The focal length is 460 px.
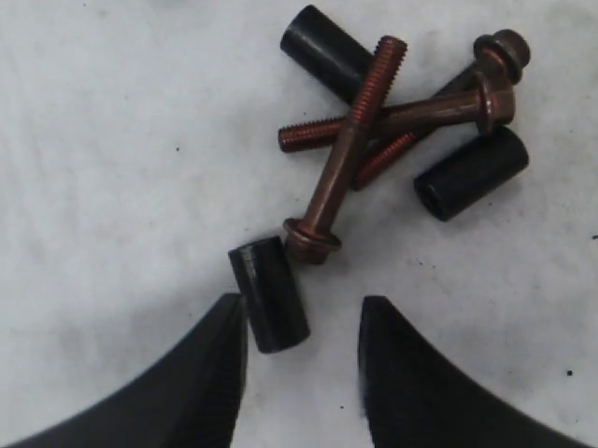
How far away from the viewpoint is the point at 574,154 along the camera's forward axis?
16.6 cm

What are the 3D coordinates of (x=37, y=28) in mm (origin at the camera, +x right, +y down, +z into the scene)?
(-89, -60, 158)

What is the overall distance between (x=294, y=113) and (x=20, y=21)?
0.322ft

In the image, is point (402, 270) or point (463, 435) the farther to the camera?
point (402, 270)

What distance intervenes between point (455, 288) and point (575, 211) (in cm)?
5.1

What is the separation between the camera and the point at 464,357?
15.9 centimetres

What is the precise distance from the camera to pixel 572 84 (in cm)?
16.8

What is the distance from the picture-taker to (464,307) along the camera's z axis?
0.160 metres

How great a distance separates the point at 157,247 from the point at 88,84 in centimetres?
6.0

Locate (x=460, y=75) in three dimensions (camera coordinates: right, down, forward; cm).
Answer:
(5.4, -4.4, 15.7)

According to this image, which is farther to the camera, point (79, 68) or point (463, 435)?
point (79, 68)

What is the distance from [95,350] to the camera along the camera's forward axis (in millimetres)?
153

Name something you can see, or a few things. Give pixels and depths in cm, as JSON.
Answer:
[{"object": "loose bolt", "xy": [345, 154], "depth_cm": 14.2}, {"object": "black sleeve", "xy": [269, 294], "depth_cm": 14.2}]

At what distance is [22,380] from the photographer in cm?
15.1

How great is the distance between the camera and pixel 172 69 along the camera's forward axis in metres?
0.160

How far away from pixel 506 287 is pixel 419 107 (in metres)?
0.070

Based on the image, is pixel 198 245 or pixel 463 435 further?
pixel 198 245

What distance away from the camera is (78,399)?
0.151 metres
